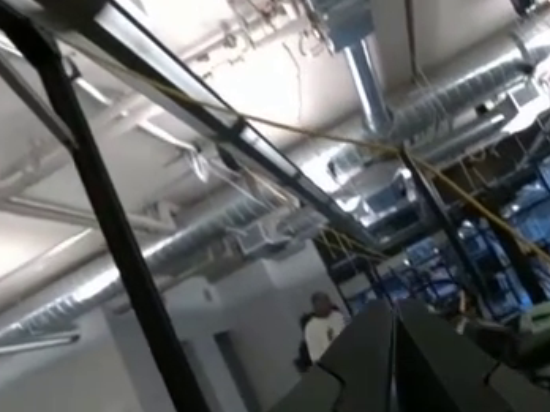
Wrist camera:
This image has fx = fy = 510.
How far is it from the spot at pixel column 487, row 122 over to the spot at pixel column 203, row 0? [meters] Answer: Measured point to point, the spot at pixel column 487, row 122 and the spot at pixel column 203, row 0 are 3.38 m apart.
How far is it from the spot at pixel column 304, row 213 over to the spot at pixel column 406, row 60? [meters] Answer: Measured point to point, the spot at pixel column 304, row 213 and the spot at pixel column 406, row 60 are 1.85 m apart.
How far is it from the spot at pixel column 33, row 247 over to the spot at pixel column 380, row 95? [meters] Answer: Measured point to point, the spot at pixel column 33, row 247 and the spot at pixel column 380, row 95 are 3.15 m apart.
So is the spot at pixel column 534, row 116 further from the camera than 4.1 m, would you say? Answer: yes
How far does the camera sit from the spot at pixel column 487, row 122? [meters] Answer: The spot at pixel column 487, row 122 has a depth from the camera of 5.11 m.
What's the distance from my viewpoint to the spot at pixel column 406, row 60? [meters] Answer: Looking through the camera, the spot at pixel column 406, row 60 is about 4.29 m away.
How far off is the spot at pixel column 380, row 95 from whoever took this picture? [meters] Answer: The photo places the spot at pixel column 380, row 95 at a depth of 4.06 m.
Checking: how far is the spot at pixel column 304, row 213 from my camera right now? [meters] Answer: The camera sees the spot at pixel column 304, row 213 at a depth of 5.31 m.
